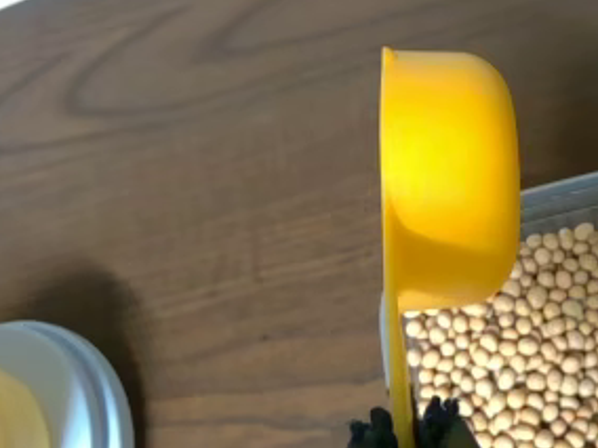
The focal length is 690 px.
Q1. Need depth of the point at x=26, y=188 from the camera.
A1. It's about 18.1 in away.

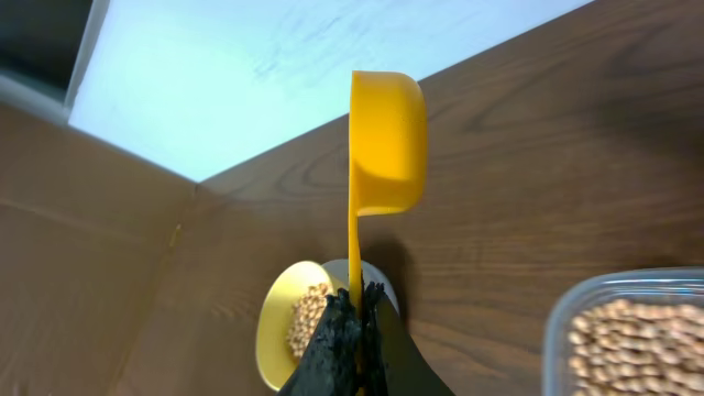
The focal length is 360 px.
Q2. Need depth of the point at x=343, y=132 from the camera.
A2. It's about 22.9 in away.

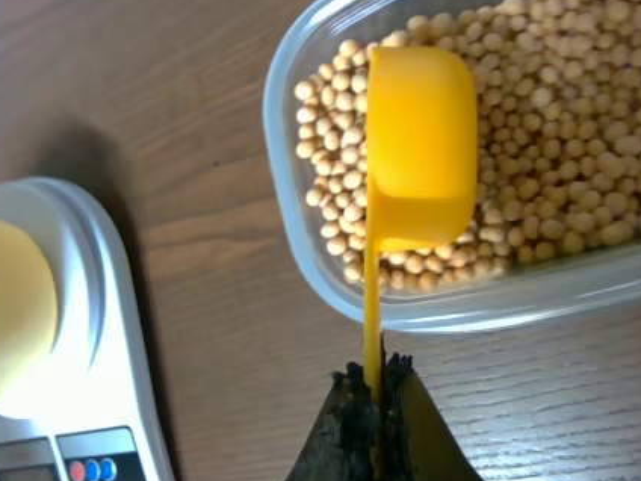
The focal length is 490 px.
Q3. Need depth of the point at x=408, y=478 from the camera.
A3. It's about 2.4 in away.

